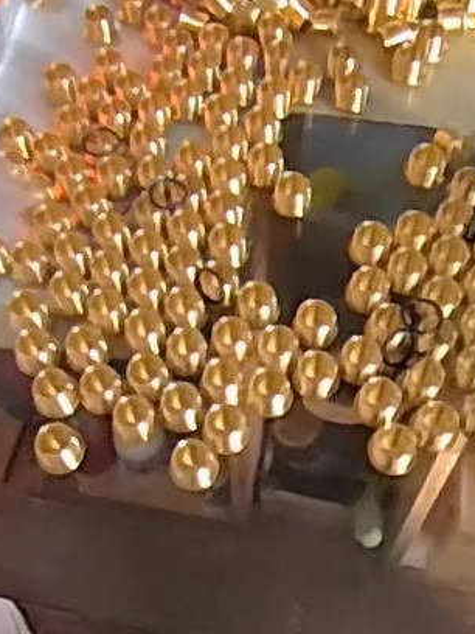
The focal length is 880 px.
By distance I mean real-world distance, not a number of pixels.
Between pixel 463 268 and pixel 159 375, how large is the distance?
15.6 centimetres

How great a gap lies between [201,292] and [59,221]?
0.283ft

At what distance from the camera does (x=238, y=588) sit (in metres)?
0.814

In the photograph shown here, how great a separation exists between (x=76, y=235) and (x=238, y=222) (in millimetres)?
82

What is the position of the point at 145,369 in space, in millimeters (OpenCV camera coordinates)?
(-43, 24, 404)

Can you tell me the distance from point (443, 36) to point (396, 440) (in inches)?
9.61

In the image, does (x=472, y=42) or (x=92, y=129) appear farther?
(x=472, y=42)

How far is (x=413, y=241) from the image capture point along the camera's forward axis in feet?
1.428

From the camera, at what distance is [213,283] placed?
1.406 ft

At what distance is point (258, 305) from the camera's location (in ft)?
1.391

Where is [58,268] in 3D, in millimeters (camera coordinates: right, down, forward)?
(-89, -24, 432)

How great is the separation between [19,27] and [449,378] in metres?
0.324

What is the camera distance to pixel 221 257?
1.435 ft

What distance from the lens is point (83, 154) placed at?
46.6 centimetres

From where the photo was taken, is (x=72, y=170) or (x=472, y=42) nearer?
(x=72, y=170)

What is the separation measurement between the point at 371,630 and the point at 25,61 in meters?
0.571

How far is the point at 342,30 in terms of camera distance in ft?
1.638

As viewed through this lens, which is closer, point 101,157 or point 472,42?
point 101,157

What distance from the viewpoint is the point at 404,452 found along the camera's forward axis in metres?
0.389

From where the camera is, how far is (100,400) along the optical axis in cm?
41.0

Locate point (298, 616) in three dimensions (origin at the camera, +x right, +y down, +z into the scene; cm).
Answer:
(5.5, 27.1, 80.7)
